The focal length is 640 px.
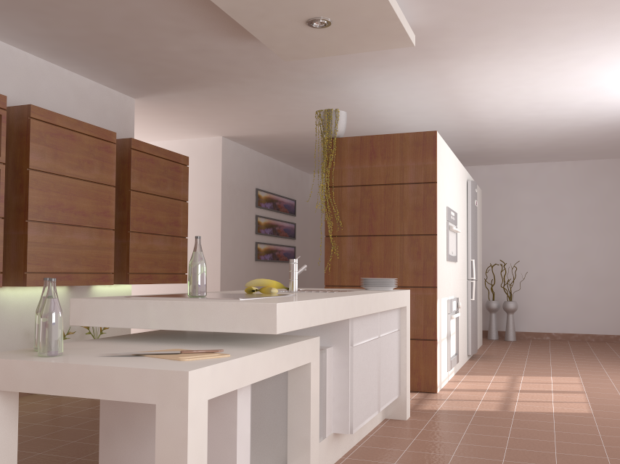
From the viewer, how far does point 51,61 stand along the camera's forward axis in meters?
4.93

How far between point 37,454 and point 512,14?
365 cm

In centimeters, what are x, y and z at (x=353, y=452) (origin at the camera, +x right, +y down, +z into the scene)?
(22, 111, 321)

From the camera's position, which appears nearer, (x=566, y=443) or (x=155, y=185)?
(x=566, y=443)

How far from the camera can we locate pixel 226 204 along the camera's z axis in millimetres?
7621

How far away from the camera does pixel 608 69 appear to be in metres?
5.04

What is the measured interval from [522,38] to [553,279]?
5.37m

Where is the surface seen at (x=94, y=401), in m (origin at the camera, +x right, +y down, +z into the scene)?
(-1.49, 1.18, 4.43)

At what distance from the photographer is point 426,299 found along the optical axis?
16.1 feet

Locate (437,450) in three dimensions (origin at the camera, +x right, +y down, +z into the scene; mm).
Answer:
(647, 1112, 3246)

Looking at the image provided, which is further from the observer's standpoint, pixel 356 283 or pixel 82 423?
pixel 356 283

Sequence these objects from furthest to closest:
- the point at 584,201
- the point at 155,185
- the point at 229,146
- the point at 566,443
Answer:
the point at 584,201 → the point at 229,146 → the point at 155,185 → the point at 566,443

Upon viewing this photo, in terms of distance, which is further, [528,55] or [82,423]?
[528,55]

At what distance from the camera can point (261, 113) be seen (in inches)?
254

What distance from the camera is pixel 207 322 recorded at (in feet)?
7.01

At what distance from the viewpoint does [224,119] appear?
671 centimetres

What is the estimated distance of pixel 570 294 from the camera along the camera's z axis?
891 cm

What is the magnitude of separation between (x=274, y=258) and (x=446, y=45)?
4.92 m

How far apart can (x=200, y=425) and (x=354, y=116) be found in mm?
5233

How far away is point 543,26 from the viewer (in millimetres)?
4187

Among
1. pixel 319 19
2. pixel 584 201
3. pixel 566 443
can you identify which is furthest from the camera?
pixel 584 201

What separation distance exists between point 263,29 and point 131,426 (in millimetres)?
2549

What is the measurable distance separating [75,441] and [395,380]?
71.5 inches
